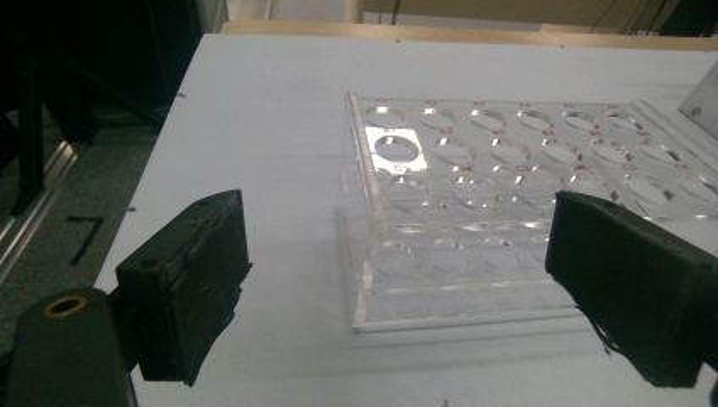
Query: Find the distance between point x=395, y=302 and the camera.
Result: About 6.7 inches from the camera.
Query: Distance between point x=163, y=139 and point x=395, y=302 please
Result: About 7.4 inches.
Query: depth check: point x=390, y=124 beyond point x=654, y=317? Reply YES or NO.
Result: YES
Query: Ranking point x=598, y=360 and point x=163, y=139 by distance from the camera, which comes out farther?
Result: I'd go with point x=163, y=139.
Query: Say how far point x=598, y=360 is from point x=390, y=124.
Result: Estimated: 5.5 inches.
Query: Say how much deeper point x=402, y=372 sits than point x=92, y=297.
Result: Point x=402, y=372 is 3.5 inches farther back.
